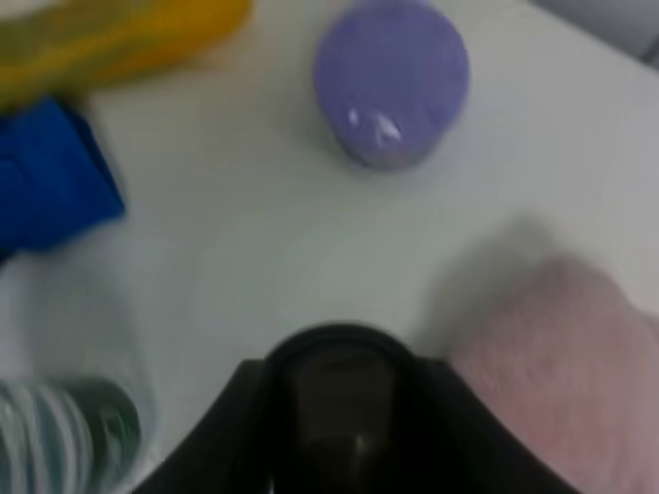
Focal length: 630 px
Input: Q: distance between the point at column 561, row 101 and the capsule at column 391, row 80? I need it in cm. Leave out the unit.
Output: 11.2
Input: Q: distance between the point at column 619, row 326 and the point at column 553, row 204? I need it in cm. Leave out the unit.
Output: 10.7
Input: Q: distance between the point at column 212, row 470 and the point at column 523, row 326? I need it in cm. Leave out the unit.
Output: 22.1
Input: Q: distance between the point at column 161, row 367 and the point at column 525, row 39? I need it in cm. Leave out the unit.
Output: 27.9
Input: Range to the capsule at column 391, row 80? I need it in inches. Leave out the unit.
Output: 12.4
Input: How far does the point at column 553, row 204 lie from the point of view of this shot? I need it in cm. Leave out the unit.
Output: 35.0
